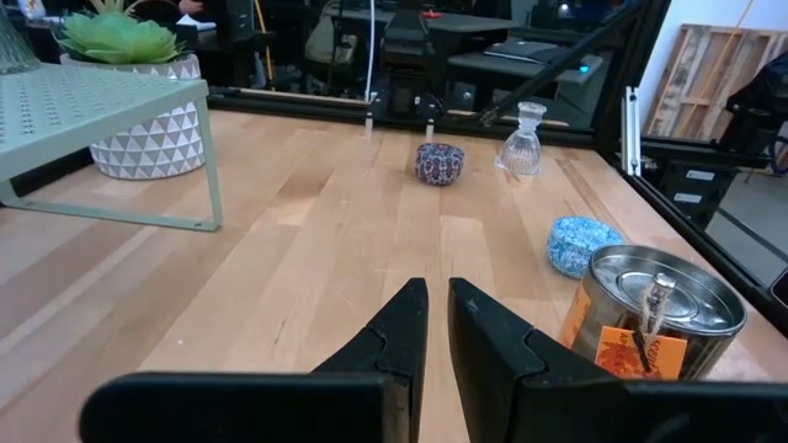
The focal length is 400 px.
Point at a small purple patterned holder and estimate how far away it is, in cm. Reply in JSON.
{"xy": [438, 158], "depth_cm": 50.7}
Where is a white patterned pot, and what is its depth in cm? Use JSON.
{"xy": [154, 151], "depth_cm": 45.5}
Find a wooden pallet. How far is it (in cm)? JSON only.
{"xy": [687, 116], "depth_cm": 345.1}
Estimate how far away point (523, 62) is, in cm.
116.5
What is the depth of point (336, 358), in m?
0.06
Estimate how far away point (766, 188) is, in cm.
323.8
